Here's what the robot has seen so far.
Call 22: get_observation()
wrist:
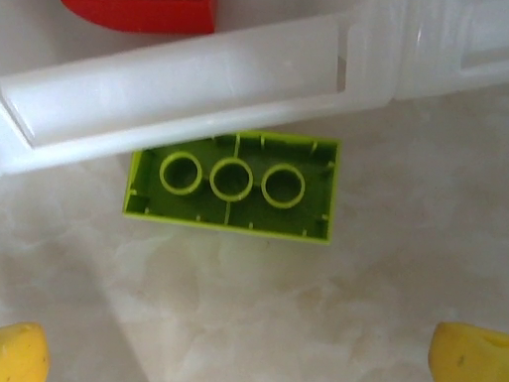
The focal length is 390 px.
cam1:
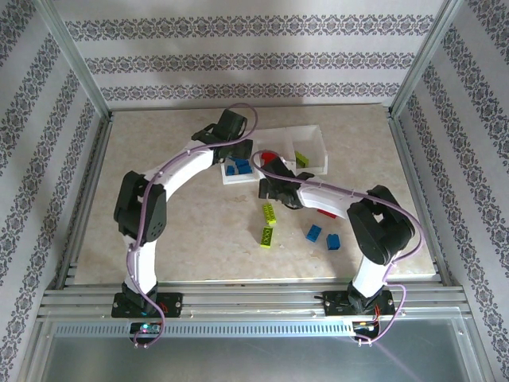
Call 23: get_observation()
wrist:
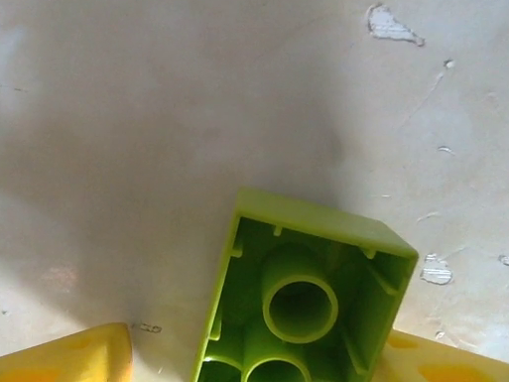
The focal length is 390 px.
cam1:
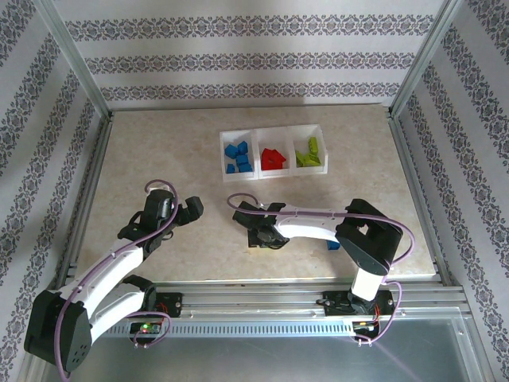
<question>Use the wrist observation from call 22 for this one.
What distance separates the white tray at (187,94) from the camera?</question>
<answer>Somewhere near 107 millimeters.</answer>
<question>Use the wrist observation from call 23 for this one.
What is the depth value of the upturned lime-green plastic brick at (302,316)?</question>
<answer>About 77 millimeters.</answer>
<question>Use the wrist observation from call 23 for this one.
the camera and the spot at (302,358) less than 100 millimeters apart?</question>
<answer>yes</answer>
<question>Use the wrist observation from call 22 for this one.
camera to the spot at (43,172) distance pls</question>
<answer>144 millimeters, roughly.</answer>
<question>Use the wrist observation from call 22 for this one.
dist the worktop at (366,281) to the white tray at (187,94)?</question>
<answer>Estimated: 87 millimeters.</answer>
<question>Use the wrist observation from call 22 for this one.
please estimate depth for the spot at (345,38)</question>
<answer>102 millimeters, roughly.</answer>
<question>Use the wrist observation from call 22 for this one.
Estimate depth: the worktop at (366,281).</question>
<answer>I'd say 137 millimeters.</answer>
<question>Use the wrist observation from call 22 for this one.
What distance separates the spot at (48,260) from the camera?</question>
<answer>Somewhere near 140 millimeters.</answer>
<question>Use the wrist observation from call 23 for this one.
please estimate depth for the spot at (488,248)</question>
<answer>89 millimeters, roughly.</answer>
